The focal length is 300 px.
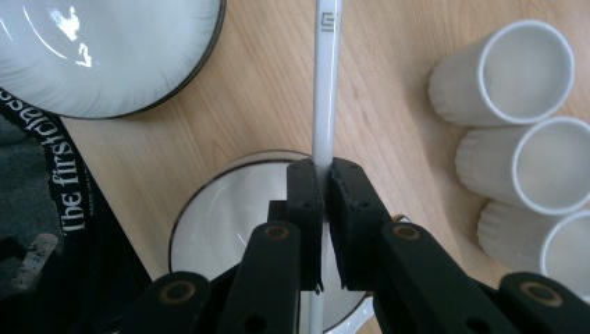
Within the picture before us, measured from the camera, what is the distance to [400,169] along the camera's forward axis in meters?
0.256

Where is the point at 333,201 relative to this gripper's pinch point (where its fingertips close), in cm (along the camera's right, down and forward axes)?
(0.3, 0.4, -1.7)

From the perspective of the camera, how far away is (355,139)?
0.251 m

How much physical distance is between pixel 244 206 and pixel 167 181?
0.116 m

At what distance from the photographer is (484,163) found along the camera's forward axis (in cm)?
21.5

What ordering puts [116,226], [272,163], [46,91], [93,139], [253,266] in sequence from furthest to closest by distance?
[116,226] > [93,139] > [46,91] > [272,163] > [253,266]

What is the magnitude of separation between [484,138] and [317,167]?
0.181 m

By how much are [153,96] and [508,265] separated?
29.4cm

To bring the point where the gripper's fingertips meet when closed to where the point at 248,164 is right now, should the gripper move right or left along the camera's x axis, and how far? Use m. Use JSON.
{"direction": "left", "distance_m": 0.031}

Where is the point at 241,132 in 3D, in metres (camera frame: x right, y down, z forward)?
(-0.043, -0.027, 0.245)

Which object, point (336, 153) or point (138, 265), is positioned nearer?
point (336, 153)

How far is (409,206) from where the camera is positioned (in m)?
0.260

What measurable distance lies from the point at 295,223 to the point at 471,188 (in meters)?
0.223

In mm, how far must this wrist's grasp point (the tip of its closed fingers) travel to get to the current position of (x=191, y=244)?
86

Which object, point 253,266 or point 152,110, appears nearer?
point 253,266

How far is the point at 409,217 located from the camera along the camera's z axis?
10.27 inches

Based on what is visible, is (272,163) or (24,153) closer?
(272,163)

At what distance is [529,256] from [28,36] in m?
0.382

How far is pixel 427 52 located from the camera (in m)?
0.247

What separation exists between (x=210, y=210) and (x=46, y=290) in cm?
24.0

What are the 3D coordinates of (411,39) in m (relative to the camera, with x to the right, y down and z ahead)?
(0.095, -0.103, 0.245)

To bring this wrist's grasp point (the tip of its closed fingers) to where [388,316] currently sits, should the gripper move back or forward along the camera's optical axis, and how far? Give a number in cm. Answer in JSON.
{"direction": "back", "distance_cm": 4.4}

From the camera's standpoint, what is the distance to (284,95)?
0.243 meters

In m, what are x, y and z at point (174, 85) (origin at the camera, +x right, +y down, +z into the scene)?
(-0.081, -0.054, 0.204)

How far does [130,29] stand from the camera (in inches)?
8.66

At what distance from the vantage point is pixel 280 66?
0.241 meters

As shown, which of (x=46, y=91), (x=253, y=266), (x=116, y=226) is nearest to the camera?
(x=253, y=266)
